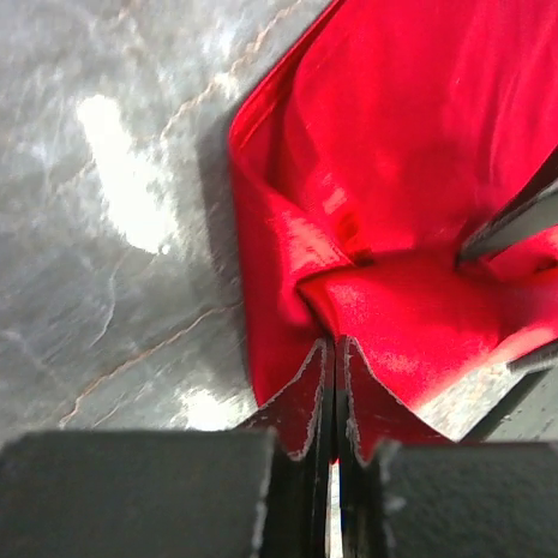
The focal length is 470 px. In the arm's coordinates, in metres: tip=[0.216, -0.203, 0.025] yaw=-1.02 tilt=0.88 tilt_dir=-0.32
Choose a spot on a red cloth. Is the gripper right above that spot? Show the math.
Red cloth: at (405, 119)
Going straight down, the gripper lands at: (298, 329)
Gap right in the image ≈ 0.049 m
Gap up in the image ≈ 0.068 m
Image right, in the arm's axes = (cos(yaw), sin(yaw)) = (cos(-1.02), sin(-1.02)) = (0.523, -0.852)
Image up, in the arm's axes = (-sin(yaw), cos(yaw)) = (0.852, 0.523)
Move = gap right × image right + gap up × image up = 0.049 × (0.523, -0.852) + 0.068 × (0.852, 0.523) = (0.084, -0.006) m
Goal = tip + move = (0.216, -0.203) + (0.084, -0.006) = (0.300, -0.209) m
Length of the move = √(0.084² + (-0.006)²) = 0.084 m
Lined up (within 0.02 m)? 0.084 ≥ 0.02, so no
